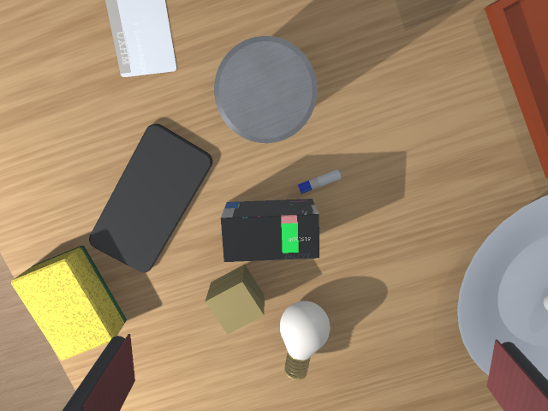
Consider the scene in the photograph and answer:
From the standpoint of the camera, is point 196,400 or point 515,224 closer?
point 515,224

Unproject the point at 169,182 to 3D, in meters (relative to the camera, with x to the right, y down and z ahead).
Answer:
(-0.105, -0.023, 0.400)

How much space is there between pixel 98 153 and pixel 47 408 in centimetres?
155.8

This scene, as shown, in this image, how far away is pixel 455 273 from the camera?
0.441 meters

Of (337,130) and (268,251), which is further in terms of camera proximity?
(337,130)

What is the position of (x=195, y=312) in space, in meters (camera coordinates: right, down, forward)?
(-0.088, 0.121, 0.448)

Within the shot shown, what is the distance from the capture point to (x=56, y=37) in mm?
371

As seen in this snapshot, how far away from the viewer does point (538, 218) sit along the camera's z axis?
0.411 meters

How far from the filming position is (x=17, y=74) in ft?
1.243

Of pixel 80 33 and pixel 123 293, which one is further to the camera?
pixel 123 293

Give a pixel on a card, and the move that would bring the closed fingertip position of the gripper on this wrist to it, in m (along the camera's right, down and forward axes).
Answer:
[141, 37], offset (-0.135, -0.205, 0.249)

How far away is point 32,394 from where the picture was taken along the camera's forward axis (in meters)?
1.504

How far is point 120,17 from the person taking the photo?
14.42 inches

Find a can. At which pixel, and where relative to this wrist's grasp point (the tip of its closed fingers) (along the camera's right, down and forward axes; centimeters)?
[265, 89], offset (-1.7, -12.9, 15.8)

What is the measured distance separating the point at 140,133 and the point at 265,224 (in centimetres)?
15.7

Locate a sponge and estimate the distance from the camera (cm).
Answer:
[70, 302], 39.9 cm

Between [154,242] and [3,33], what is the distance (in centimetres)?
24.0

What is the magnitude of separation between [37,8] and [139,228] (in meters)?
0.224

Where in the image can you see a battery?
(319,181)

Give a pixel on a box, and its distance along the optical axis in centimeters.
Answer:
[270, 230], 36.3 centimeters

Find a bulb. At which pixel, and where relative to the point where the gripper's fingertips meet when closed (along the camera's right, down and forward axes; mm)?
(302, 336), offset (18, 83, 277)

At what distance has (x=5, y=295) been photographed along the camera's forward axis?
1.395 metres

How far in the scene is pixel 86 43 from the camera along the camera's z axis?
1.222 ft
